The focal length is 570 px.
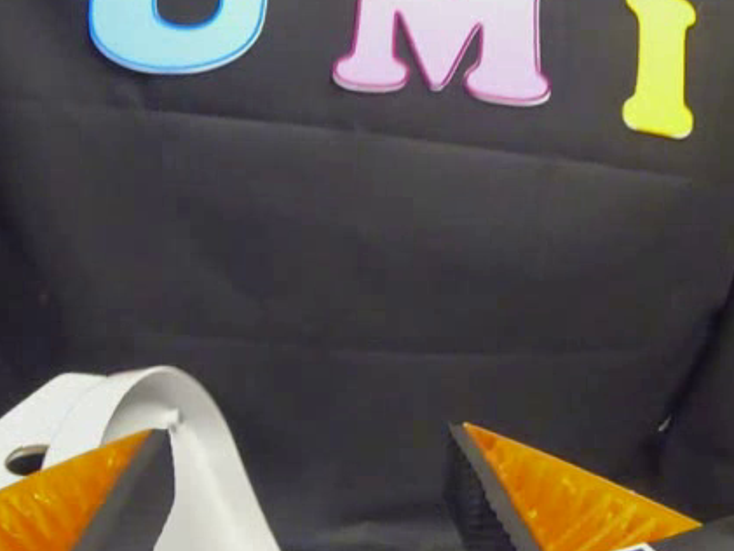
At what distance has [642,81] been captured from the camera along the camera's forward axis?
2.826ft

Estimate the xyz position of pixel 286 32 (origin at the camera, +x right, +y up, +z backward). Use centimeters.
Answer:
(-11.6, 41.6, -77.7)

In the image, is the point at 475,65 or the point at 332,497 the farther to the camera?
the point at 332,497

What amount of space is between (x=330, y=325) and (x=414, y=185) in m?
0.282

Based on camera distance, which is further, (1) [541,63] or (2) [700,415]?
(2) [700,415]

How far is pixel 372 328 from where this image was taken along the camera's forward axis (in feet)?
2.992

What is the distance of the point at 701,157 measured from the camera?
35.86 inches

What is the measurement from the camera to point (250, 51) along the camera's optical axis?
77.7 centimetres

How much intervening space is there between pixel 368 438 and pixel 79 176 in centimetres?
69.9

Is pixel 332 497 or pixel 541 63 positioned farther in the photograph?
pixel 332 497

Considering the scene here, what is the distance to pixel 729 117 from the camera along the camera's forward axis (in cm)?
89.9

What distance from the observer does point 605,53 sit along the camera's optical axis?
2.766 ft

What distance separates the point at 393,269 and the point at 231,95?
393mm

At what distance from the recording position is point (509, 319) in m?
0.937

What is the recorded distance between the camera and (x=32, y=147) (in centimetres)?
76.6

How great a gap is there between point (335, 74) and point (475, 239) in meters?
0.364

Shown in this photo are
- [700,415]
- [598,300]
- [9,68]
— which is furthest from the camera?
[700,415]

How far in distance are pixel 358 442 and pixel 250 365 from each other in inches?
10.03

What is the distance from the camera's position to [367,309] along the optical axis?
35.46 inches

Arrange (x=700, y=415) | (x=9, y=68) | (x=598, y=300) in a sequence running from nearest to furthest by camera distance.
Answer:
(x=9, y=68)
(x=598, y=300)
(x=700, y=415)

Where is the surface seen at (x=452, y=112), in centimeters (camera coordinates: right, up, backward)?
(13.5, 28.2, -83.5)

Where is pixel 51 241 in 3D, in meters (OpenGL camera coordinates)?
(-0.502, 0.050, -0.813)

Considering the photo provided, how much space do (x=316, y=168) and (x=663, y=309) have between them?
71.0 cm
